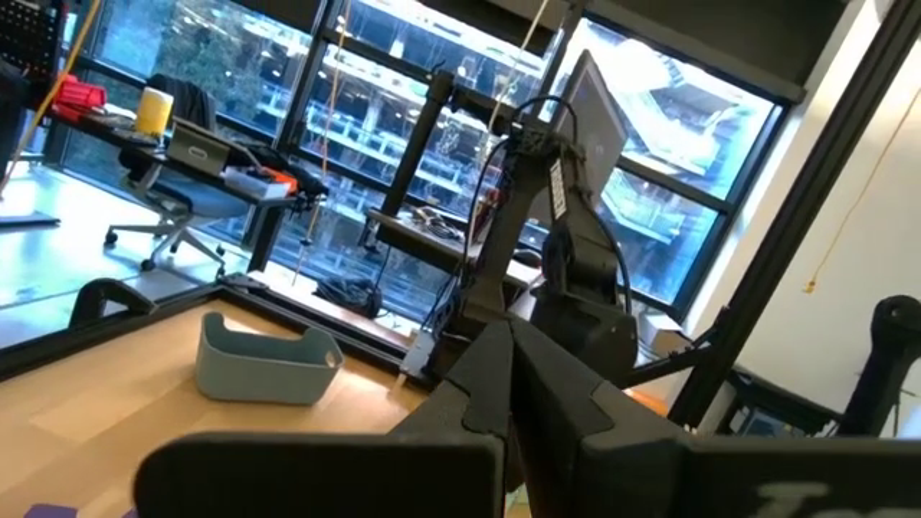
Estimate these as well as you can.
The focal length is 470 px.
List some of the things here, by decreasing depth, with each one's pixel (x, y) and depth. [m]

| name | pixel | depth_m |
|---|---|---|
| cardboard box | [658, 333] | 3.120 |
| black bag | [360, 297] | 3.067 |
| office chair | [182, 203] | 2.717 |
| yellow cup | [153, 112] | 2.027 |
| laptop | [190, 144] | 1.854 |
| computer monitor | [602, 130] | 1.210 |
| gray plastic bin | [229, 364] | 0.478 |

